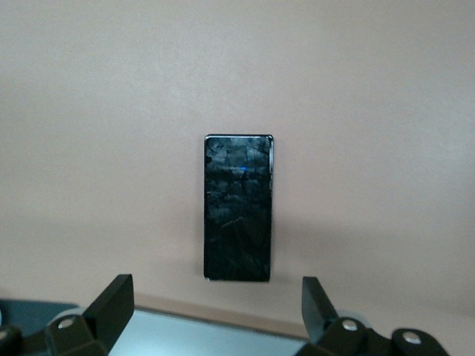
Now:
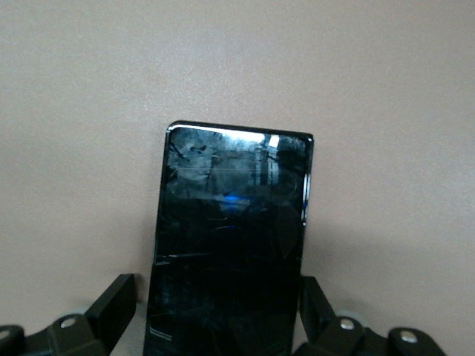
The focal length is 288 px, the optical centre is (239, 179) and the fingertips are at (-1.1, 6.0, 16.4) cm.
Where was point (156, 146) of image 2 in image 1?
[198, 147]
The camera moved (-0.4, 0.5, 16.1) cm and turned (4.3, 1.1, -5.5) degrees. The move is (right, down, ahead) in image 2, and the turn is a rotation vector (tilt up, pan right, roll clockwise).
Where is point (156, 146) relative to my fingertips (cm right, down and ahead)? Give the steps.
Match in image 1: (198, 147)
Lens distortion: small
Corrected for the turn = (198, 147) rotated by (-4.3, -1.1, 5.5) degrees = (195, 165)
Shift in x = 195 − 156 = 39 px
Pixels from centre = 195 − 239 = -44 px
Depth = (focal length × move right − pixels from centre × move ahead) / shift = (288 × (-0.4) − (-44) × 16.1) / 39 = (-115.2 − (-708.4)) / 39 = 593.2 / 39 = 15.2 cm
Right of the camera = (x − centre x) × depth / focal length = (156 − 239) × 15.2 / 288 = -4.4 cm
Down from the camera = (y − centre y) × depth / focal length = (146 − 179) × 15.2 / 288 = -1.7 cm
From the fingertips = (right, down, depth) − fingertips = (-4.4, -1.7, 15.2) − (-1.1, 6.0, 16.4) = (-3.3, -7.7, -1.2) cm
Between the fingers? no
